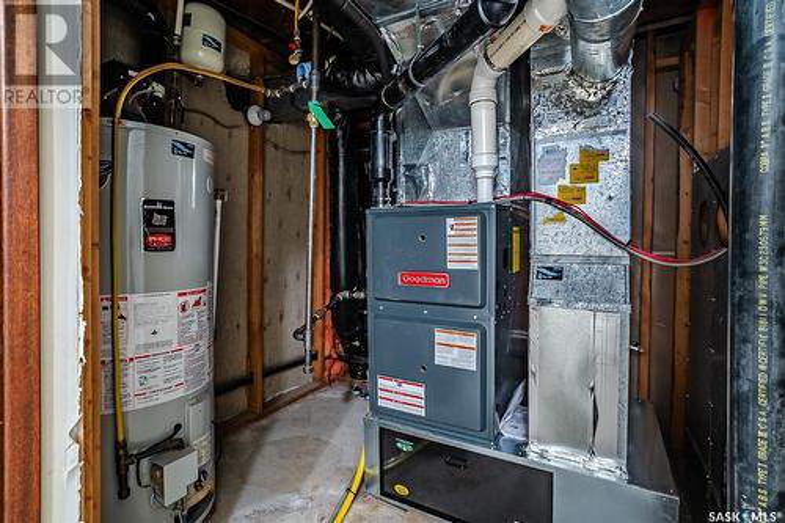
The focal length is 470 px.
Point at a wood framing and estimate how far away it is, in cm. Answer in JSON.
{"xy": [256, 245], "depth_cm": 244.3}
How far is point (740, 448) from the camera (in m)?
1.11
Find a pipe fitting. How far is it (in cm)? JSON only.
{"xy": [484, 128], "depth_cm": 165.5}
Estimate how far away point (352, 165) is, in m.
2.63
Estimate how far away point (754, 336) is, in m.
1.09
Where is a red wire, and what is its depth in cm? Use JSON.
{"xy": [589, 223], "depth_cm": 159.4}
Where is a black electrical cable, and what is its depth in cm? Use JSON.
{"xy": [694, 159], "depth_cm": 149.0}
